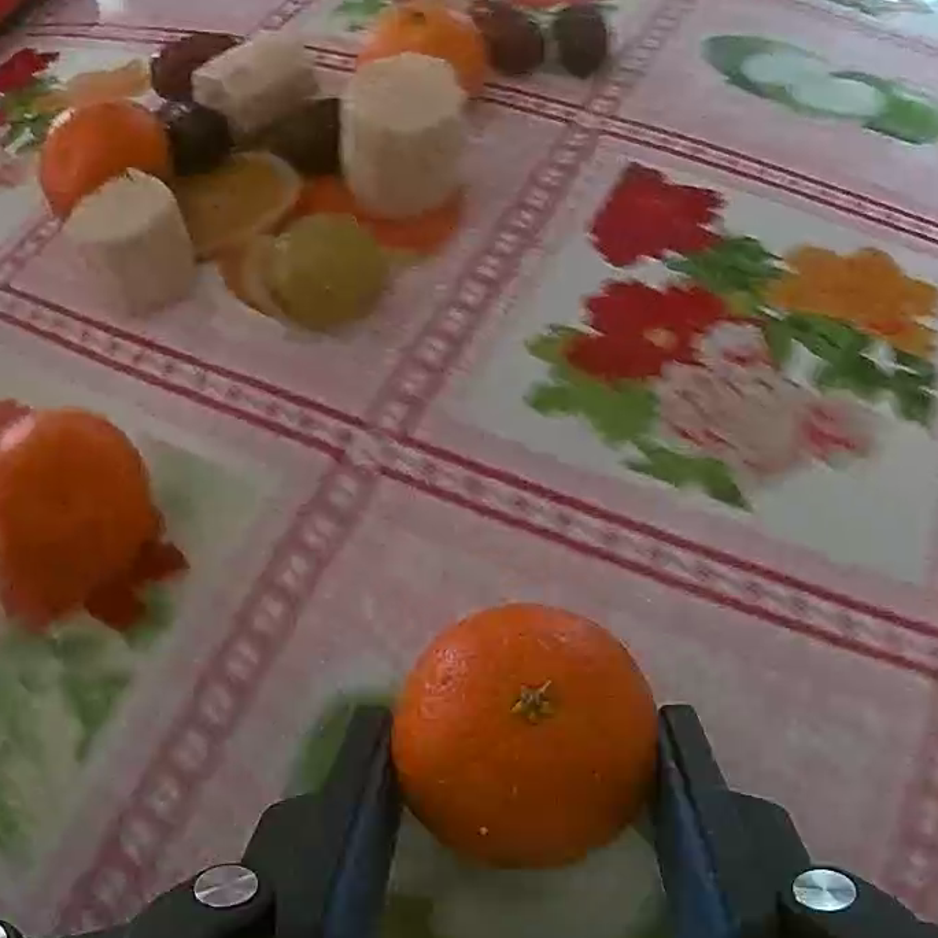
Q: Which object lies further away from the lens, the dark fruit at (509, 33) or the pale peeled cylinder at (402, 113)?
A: dark fruit
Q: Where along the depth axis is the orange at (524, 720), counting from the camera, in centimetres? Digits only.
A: 9.8
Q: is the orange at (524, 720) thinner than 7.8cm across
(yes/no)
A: yes
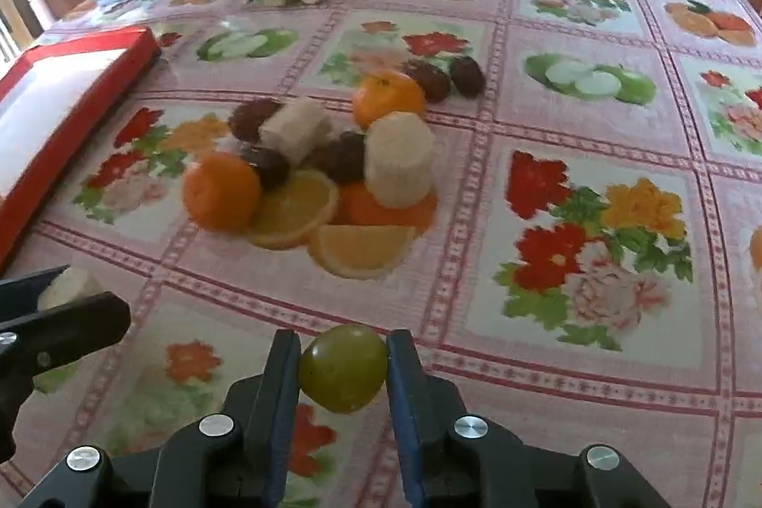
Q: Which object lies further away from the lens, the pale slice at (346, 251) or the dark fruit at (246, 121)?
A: dark fruit
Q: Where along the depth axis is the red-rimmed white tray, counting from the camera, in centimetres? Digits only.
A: 32.5
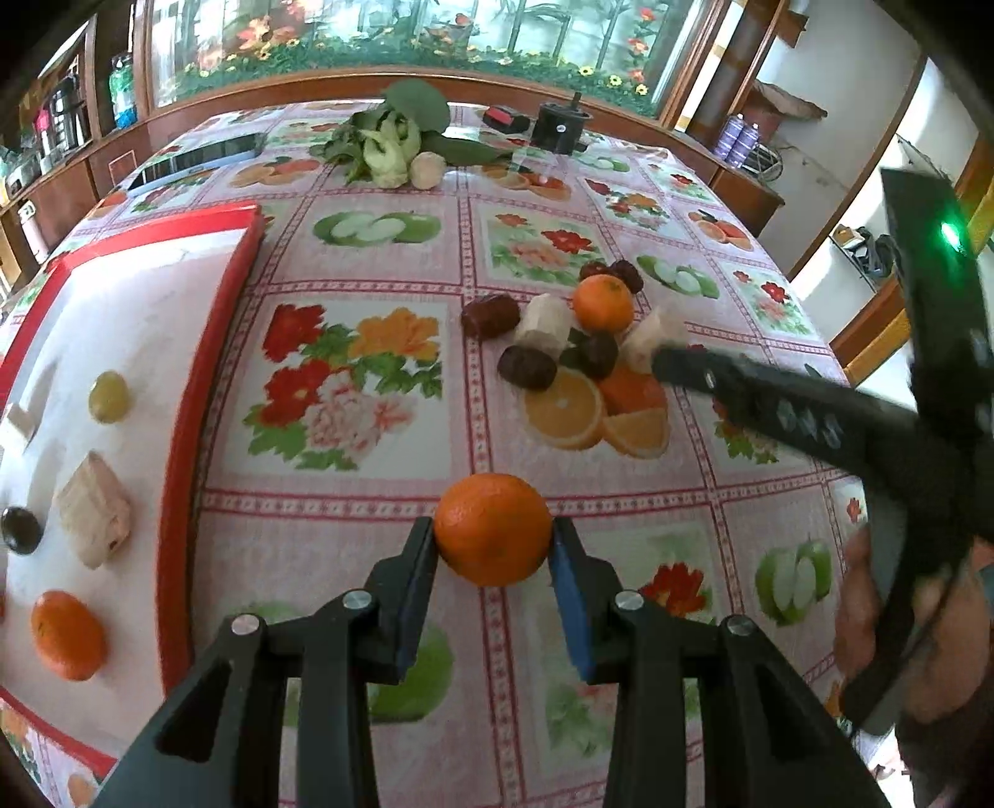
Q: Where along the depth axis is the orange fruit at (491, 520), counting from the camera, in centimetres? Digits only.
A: 10.1
